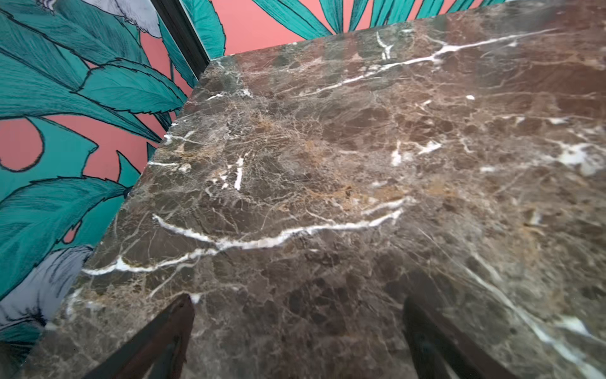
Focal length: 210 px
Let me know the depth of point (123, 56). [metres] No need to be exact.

The camera is 0.29 m from point (123, 56).

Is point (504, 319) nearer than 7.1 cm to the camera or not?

Nope

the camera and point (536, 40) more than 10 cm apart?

Yep

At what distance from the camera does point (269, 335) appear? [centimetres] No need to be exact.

It's 13 cm away.

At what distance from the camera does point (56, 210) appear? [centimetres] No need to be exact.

I'd say 22 cm.

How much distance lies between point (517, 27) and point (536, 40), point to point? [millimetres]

31 mm or so.

